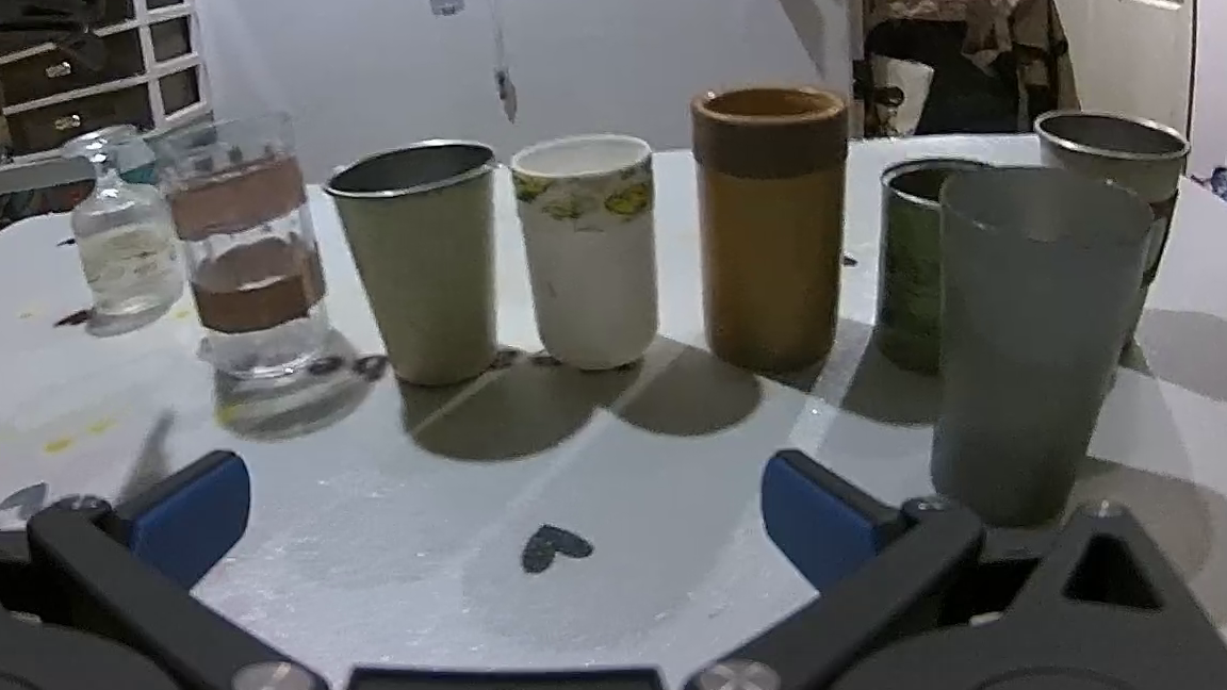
Identify whichever of the steel tumbler and the goblet lies farther from the camera.
A) the steel tumbler B) the goblet
Answer:
B)
How much length does the white cup have?
A) 0.11 m B) 0.06 m
Answer:
A)
Looking at the picture, what's the actual width of the white cup?
A) 0.08 m B) 0.06 m
Answer:
B)
Estimate the physical length of the steel tumbler from the picture.
A) 0.06 m B) 0.03 m C) 0.12 m
Answer:
C)
Give me the width of the steel tumbler, please.
A) 0.06 m B) 0.18 m C) 0.30 m D) 0.11 m
Answer:
A)
